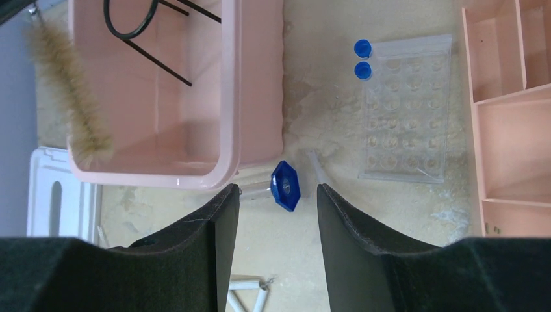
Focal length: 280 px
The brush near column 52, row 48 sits 0.161 meters from the gripper's fingertips.
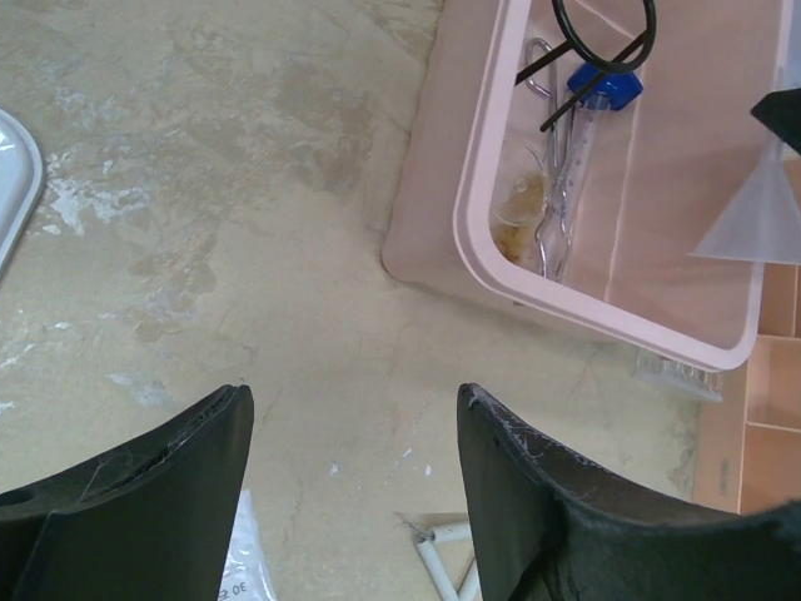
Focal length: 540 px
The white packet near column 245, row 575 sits 0.232 meters from the gripper's fingertips.
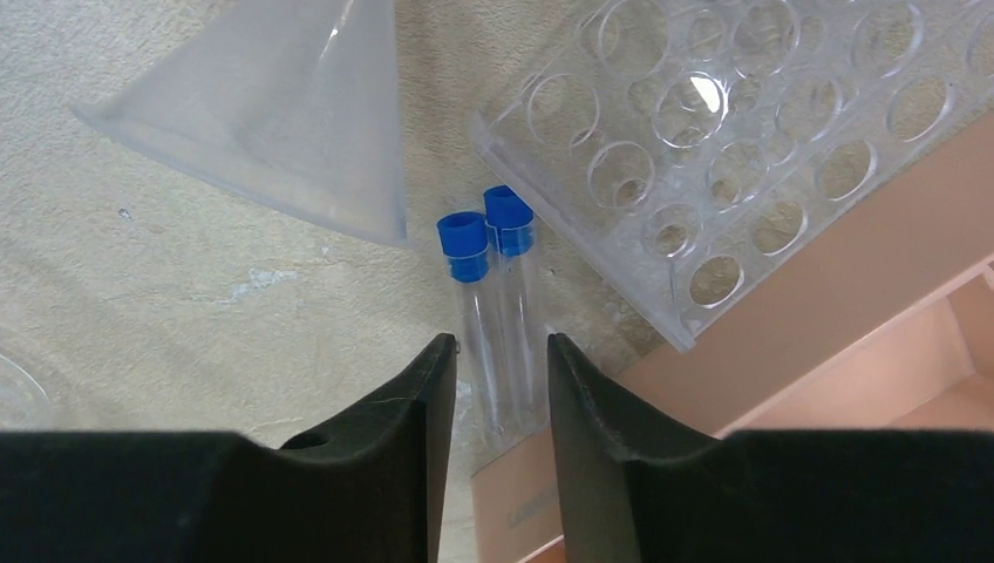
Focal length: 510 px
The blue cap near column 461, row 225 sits 0.036 meters from the gripper's fingertips.
